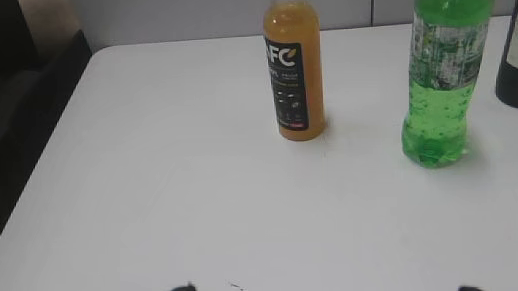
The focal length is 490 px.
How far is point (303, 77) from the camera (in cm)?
46.8
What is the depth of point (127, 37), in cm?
68.0
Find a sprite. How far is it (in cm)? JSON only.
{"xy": [444, 67], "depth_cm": 39.8}
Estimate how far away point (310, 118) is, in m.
0.51
